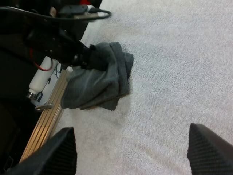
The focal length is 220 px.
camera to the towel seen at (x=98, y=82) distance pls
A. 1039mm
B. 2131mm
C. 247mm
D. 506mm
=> D
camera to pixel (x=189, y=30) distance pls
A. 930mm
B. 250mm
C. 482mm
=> C
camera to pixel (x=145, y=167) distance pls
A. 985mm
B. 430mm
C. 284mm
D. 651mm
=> B
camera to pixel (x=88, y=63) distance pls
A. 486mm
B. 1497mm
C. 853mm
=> A
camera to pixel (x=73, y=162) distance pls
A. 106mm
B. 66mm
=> A
